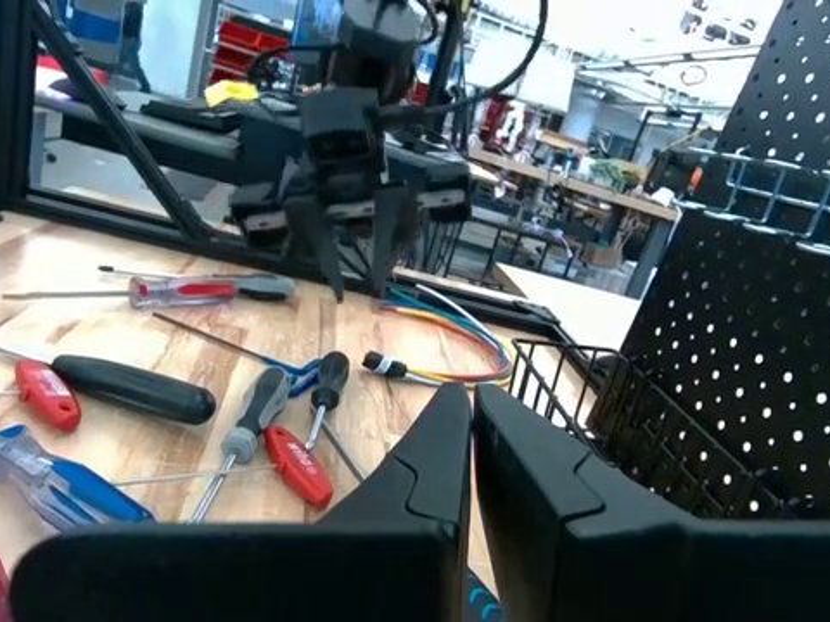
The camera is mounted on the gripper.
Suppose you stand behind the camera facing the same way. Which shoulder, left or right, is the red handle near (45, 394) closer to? Left.
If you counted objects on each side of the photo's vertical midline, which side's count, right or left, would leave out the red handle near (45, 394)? Right.
